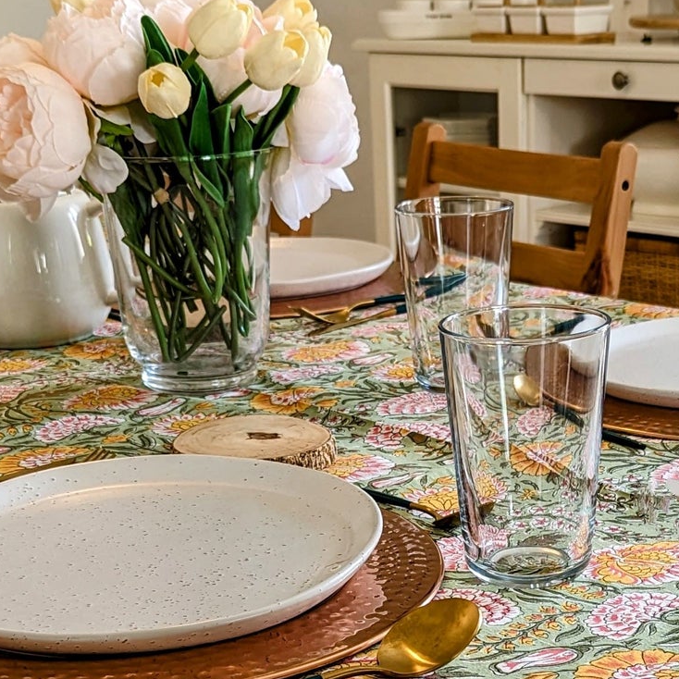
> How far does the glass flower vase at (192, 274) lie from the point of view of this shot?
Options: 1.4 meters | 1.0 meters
1.4 meters
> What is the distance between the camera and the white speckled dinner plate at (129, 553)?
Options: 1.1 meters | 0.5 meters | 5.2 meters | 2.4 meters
1.1 meters
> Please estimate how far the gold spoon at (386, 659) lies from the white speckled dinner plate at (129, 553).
0.2 meters
